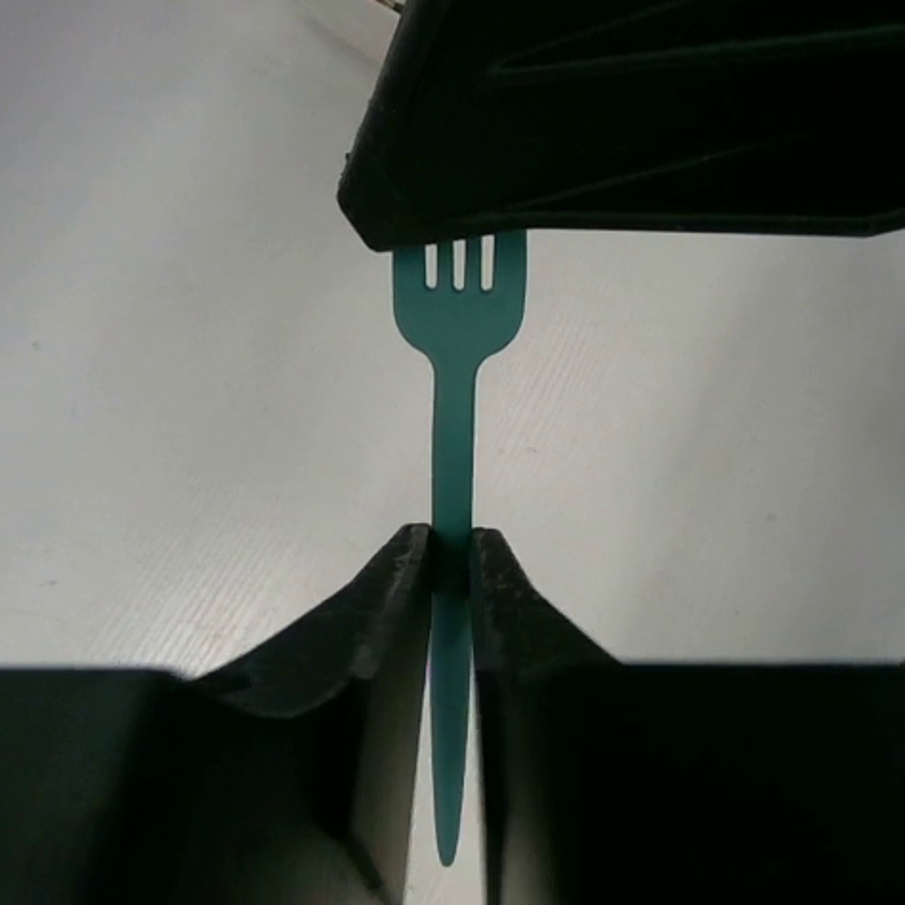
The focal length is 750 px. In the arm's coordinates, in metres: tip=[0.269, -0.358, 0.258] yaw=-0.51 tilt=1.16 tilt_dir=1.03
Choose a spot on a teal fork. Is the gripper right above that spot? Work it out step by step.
Teal fork: at (455, 352)
Going straight down, the gripper lands at: (451, 543)
Gap right in the image ~ 0.000 m
Gap up in the image ~ 0.027 m
Image right, in the arm's axes = (cos(yaw), sin(yaw)) = (cos(-0.51), sin(-0.51)) = (0.873, -0.488)
Image up, in the arm's axes = (-sin(yaw), cos(yaw)) = (0.488, 0.873)
Move = gap right * image right + gap up * image up = 0.000 * (0.873, -0.488) + 0.027 * (0.488, 0.873) = (0.013, 0.024) m
Goal = tip + move = (0.269, -0.358) + (0.013, 0.024) = (0.282, -0.334) m
Length of the move = sqrt(0.013**2 + 0.024**2) = 0.027 m
Lined up (within 0.02 m)? 0.027 >= 0.02, so no
